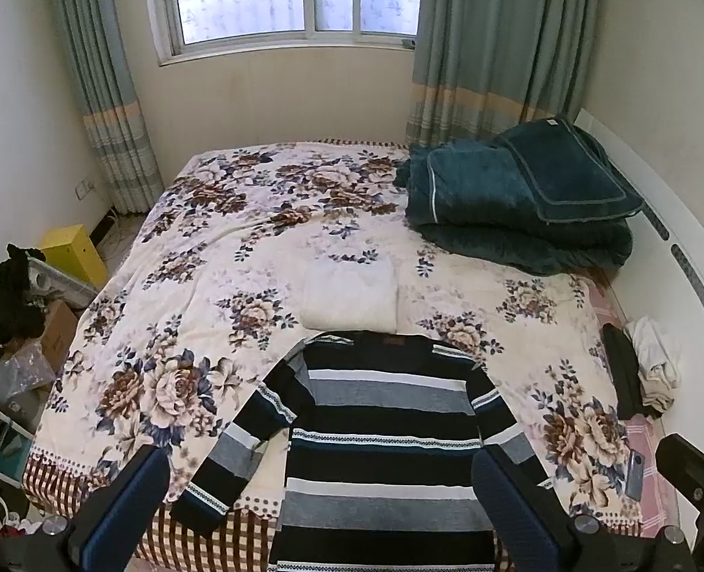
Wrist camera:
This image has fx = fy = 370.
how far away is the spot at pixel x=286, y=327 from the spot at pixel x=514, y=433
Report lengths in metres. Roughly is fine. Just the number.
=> 0.6
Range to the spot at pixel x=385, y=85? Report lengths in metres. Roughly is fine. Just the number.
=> 1.7
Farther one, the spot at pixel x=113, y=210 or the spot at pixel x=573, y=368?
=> spot at pixel x=113, y=210
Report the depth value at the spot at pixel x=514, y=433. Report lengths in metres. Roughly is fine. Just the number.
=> 0.8
